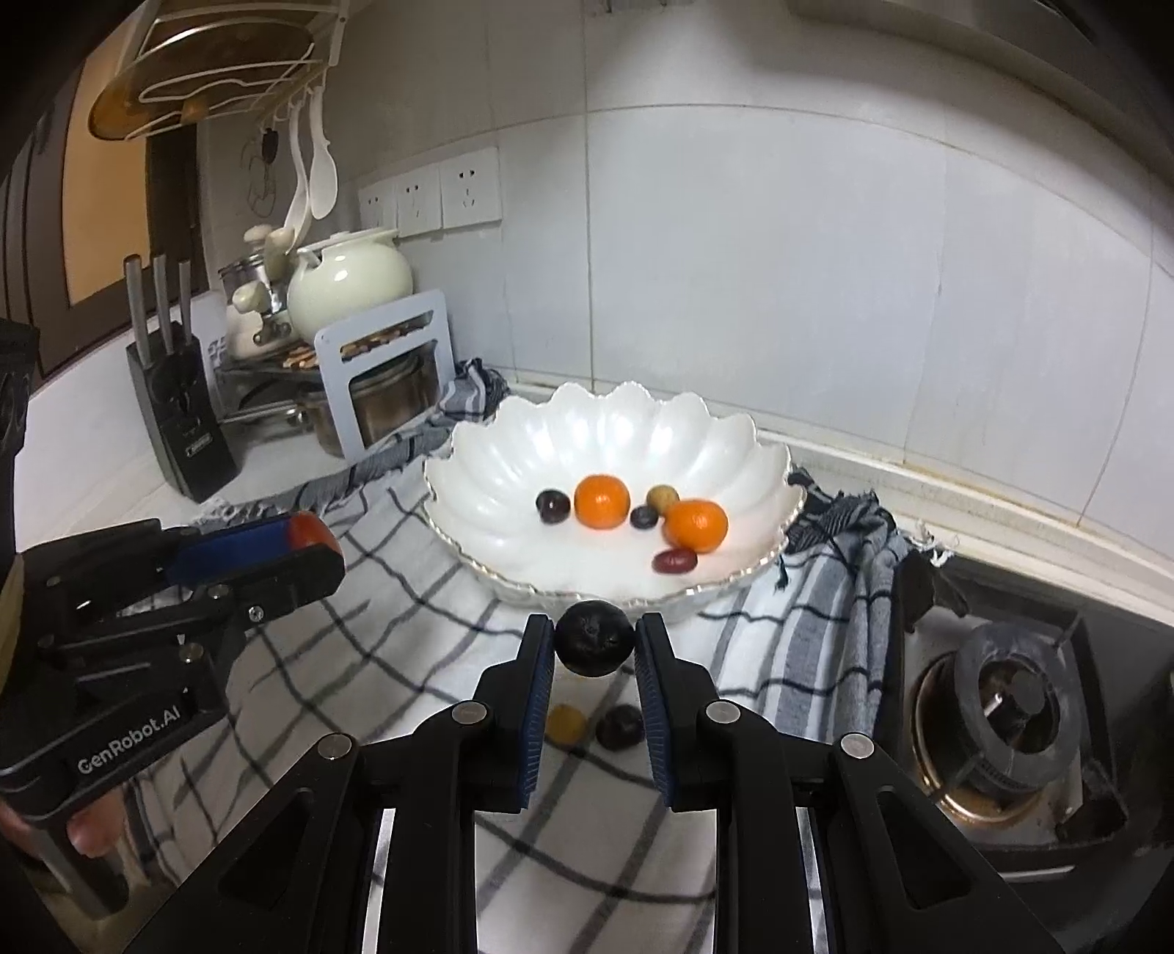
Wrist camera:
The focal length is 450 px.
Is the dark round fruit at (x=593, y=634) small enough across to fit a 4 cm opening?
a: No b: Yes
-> b
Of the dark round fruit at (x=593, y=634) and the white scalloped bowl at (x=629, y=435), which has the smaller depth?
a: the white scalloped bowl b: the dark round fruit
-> b
